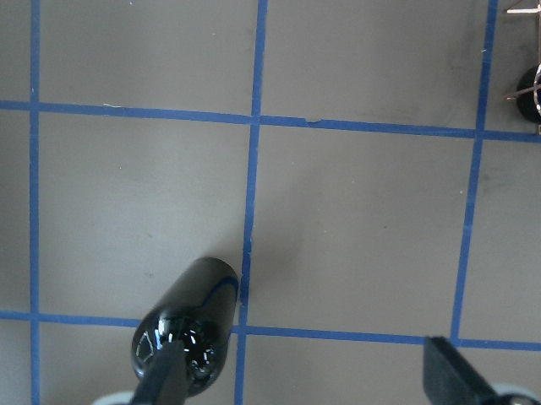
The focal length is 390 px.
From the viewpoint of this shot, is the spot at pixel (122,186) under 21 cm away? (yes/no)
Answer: no
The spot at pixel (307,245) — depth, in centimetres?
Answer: approximately 43.9 cm
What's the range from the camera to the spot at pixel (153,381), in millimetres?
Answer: approximately 115 mm
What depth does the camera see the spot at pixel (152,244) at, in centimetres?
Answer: approximately 43.9 cm
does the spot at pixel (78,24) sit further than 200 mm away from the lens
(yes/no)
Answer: yes
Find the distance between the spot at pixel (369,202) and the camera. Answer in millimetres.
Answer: approximately 433 mm
